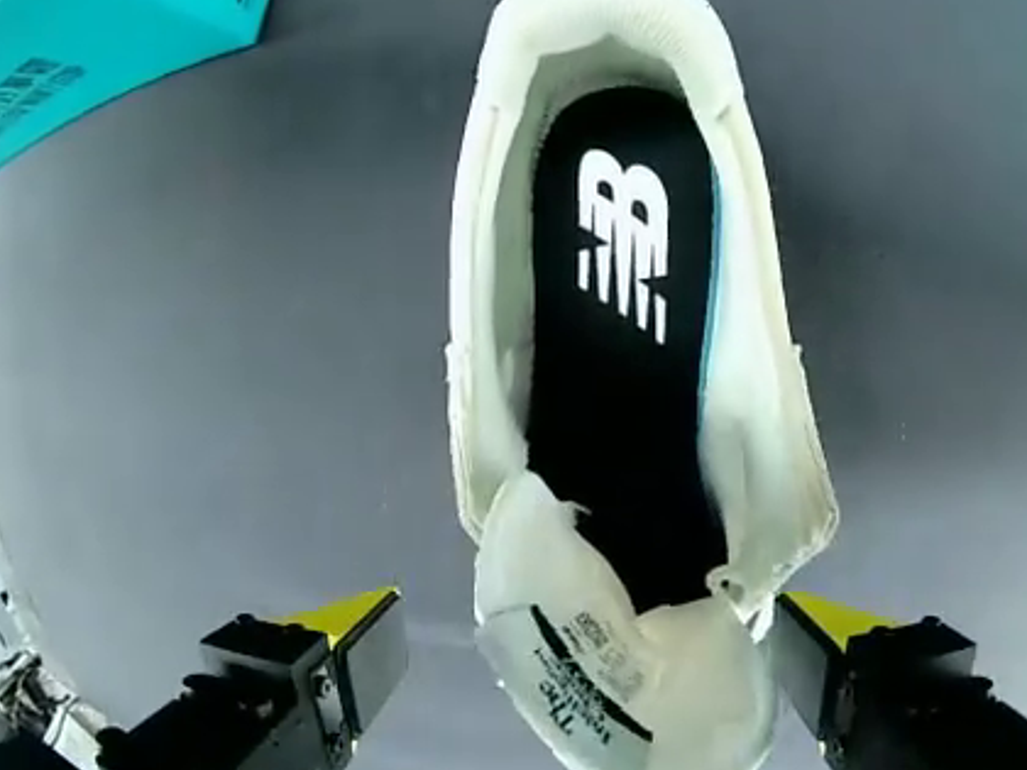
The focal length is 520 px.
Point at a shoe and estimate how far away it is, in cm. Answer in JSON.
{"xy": [641, 475], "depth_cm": 16.7}
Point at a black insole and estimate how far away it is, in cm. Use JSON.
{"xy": [627, 182], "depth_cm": 14.2}
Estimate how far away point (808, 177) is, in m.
0.177
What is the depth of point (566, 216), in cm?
15.0
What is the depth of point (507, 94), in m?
0.091
